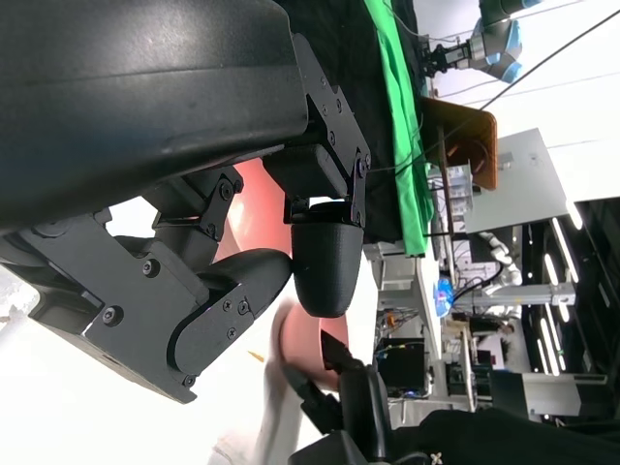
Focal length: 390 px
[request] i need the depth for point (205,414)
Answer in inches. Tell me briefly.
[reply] About 12.3in from the camera.
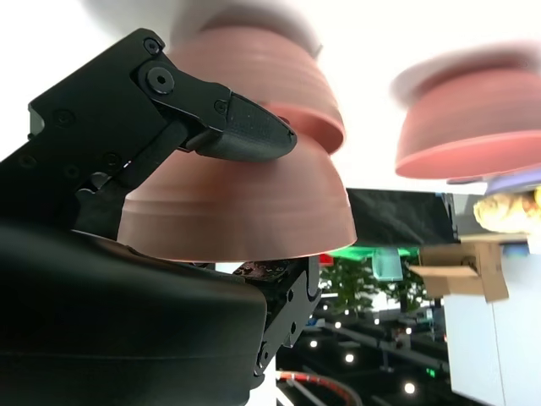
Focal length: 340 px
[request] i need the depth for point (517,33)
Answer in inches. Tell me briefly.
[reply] About 7.5in from the camera.
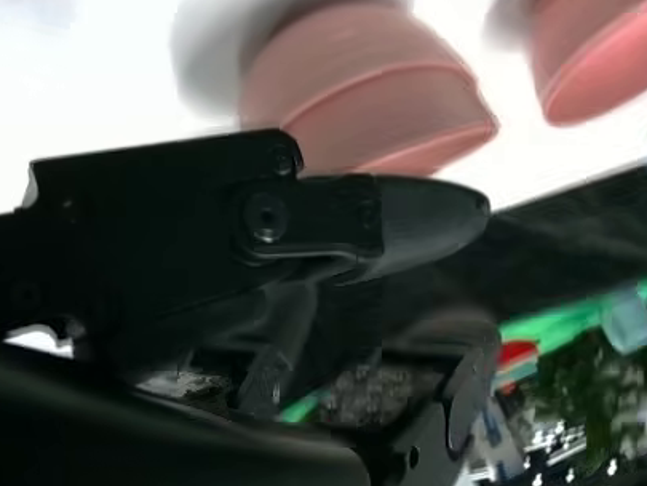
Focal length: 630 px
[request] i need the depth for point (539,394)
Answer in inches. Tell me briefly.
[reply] About 135.5in from the camera.
